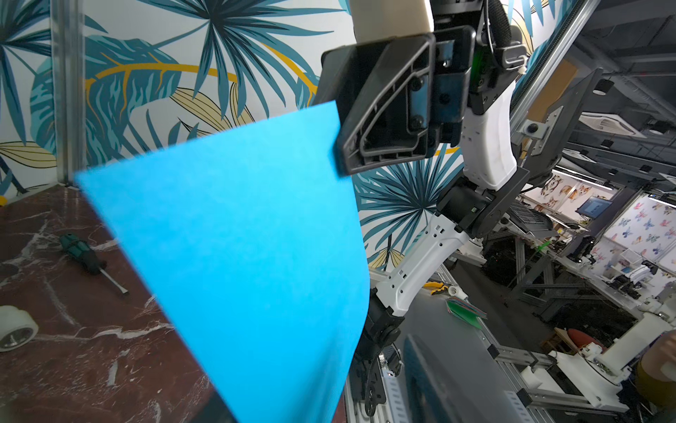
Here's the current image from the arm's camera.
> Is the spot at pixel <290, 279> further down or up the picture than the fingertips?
The spot at pixel <290, 279> is further up in the picture.
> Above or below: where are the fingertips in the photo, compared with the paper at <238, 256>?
In the photo, the fingertips are below the paper at <238, 256>.
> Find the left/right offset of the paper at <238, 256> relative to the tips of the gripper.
Something like 0.023 m left.
